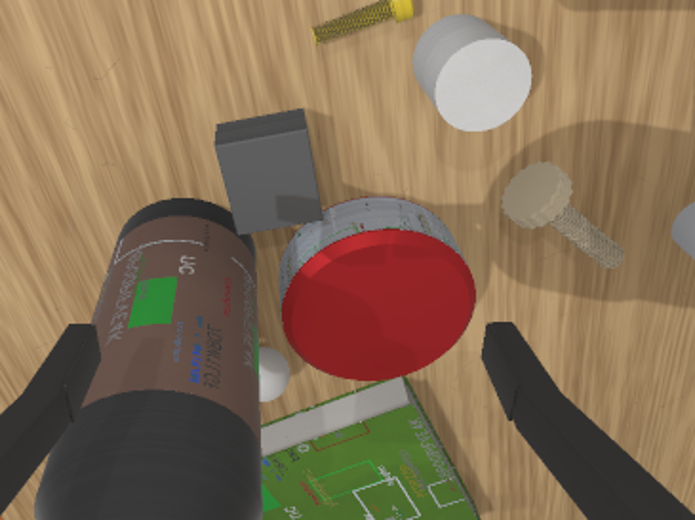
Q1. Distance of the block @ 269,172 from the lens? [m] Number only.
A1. 0.232

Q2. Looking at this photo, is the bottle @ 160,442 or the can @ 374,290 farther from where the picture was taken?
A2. can

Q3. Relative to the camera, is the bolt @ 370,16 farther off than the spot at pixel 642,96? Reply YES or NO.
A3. NO

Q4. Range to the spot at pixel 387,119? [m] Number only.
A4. 0.250

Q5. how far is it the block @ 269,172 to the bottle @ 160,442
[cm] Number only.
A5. 11.1

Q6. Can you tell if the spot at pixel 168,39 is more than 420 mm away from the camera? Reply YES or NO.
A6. NO

